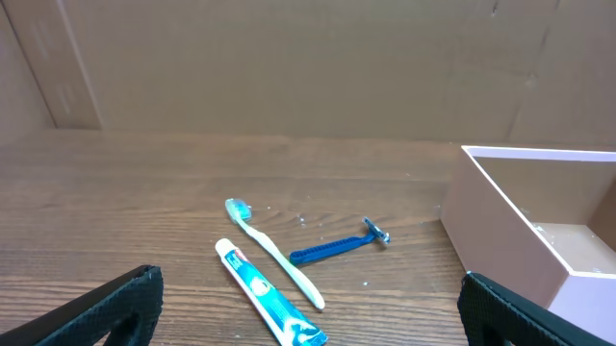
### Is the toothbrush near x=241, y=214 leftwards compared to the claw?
yes

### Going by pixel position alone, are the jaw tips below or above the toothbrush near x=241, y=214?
below

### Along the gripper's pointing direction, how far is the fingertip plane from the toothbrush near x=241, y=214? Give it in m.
0.249

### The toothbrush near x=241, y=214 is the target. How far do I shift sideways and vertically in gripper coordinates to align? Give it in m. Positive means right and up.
(-0.083, -0.140)

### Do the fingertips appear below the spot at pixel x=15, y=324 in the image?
no

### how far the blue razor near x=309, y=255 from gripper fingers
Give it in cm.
23.4

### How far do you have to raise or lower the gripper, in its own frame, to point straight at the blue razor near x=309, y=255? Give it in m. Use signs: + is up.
-0.145

